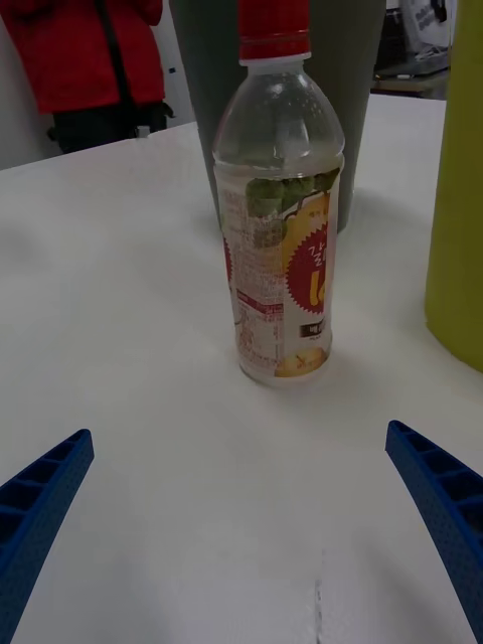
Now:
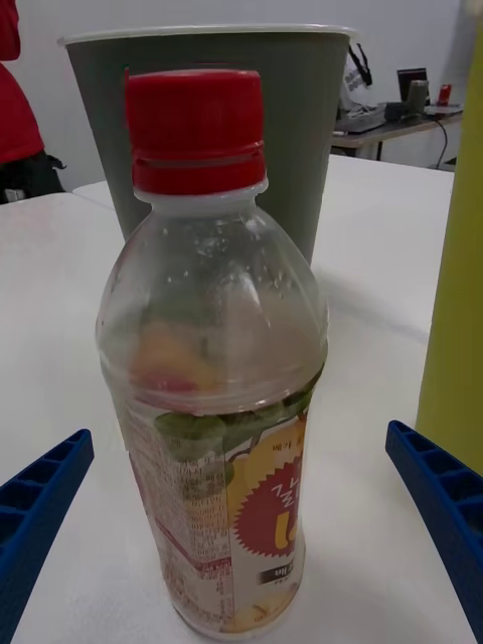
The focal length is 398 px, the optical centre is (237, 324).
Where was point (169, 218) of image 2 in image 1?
[257, 73]
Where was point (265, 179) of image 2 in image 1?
[309, 52]
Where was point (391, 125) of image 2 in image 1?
hidden
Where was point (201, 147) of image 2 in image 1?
[276, 29]
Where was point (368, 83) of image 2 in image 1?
[442, 19]
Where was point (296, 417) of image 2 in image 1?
[322, 192]
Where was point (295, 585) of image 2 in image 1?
[323, 353]
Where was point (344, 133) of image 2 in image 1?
[410, 76]
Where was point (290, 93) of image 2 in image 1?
[337, 16]
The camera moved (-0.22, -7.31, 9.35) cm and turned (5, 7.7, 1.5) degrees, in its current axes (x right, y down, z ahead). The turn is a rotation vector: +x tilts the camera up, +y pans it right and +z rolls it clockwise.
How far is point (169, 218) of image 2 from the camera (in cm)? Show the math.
Same point in image 1: (257, 73)
Lens distortion: too large to triangulate
Depth ≈ 9.1 cm
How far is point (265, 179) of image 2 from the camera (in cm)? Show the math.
Same point in image 1: (309, 52)
Lens distortion: too large to triangulate
Depth ≈ 9.5 cm
